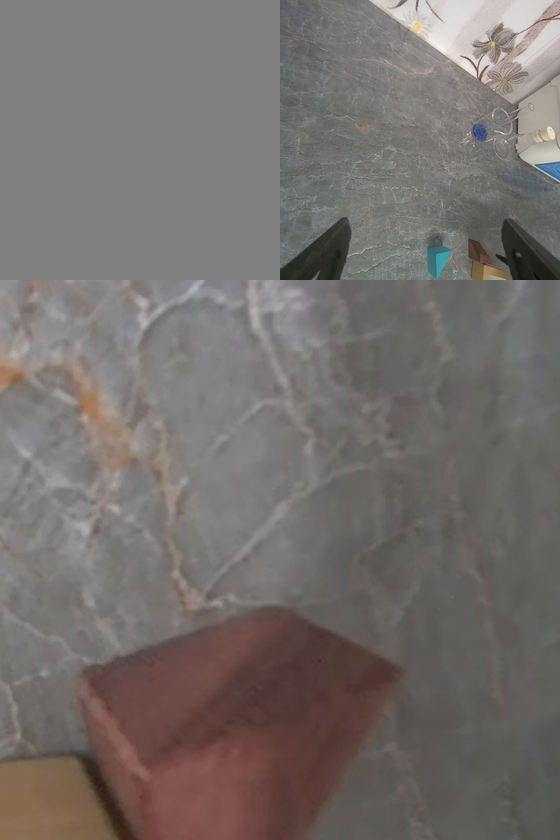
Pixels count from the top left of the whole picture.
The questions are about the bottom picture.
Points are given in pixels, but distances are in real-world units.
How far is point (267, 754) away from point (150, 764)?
0.039ft

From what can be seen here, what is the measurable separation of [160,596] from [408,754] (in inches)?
1.83

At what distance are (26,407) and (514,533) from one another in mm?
72

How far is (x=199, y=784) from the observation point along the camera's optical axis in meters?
0.08

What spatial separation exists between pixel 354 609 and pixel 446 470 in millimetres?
21

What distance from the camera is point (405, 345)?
11.5cm

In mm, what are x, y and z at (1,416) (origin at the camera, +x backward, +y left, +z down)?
(-91, 33, -16)

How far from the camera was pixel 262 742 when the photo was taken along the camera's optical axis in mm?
81

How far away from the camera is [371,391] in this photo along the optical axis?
0.11 m

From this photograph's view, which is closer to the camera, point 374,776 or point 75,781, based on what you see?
point 75,781

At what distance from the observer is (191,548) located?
105mm

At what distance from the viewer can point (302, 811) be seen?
0.09 metres

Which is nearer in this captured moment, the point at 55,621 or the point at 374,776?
the point at 55,621

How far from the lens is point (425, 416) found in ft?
0.39

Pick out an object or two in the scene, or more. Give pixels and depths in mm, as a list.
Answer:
- maroon wooden triangle (224, 800): 79 mm

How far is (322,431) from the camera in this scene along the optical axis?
11.2 cm

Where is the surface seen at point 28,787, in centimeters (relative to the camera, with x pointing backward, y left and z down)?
(-8.9, 3.0, 2.5)
